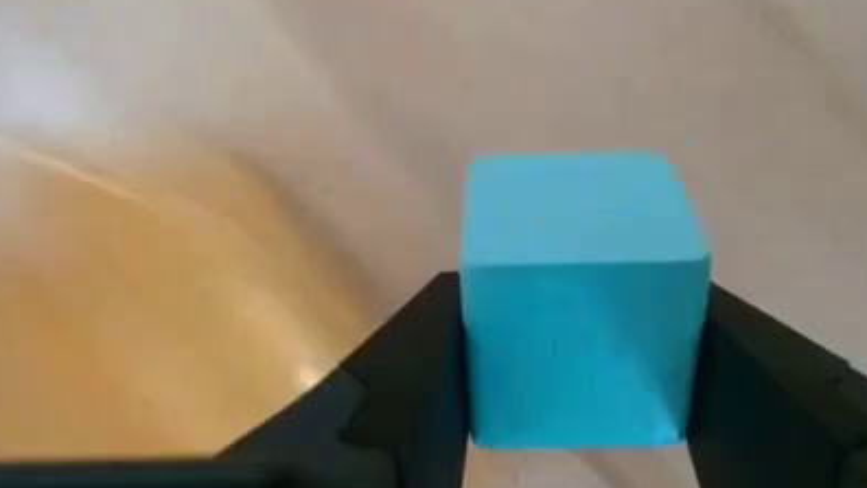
(1) how long is the pale teal cube at pixel (585, 300) actually, not in the image
Report lengths in inches. Tell me briefly.
Solution: I'd say 1.6 inches.
(2) how wide would u say the pale teal cube at pixel (585, 300) is
Report lengths in inches. Tell me briefly.
Solution: Something like 1.1 inches.
(3) Distance of the pale teal cube at pixel (585, 300) from the lens? Report lengths in inches. Tell me briefly.
Solution: The pale teal cube at pixel (585, 300) sits about 3.2 inches away.
